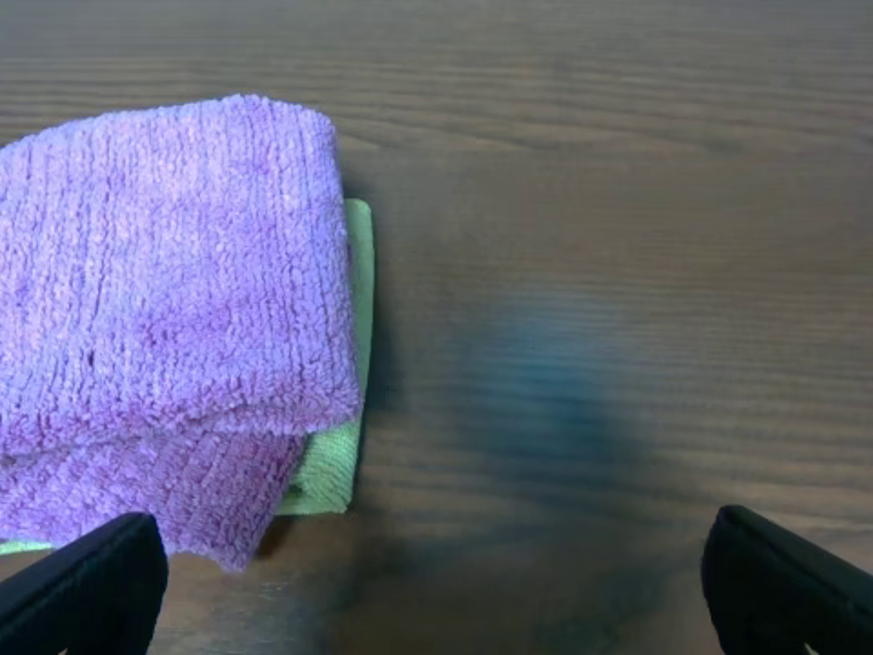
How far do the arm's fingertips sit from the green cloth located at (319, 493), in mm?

99mm

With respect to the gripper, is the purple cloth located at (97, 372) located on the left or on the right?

left

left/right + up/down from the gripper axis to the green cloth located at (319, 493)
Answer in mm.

32mm to the left; 57mm down

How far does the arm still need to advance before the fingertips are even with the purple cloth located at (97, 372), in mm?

62mm

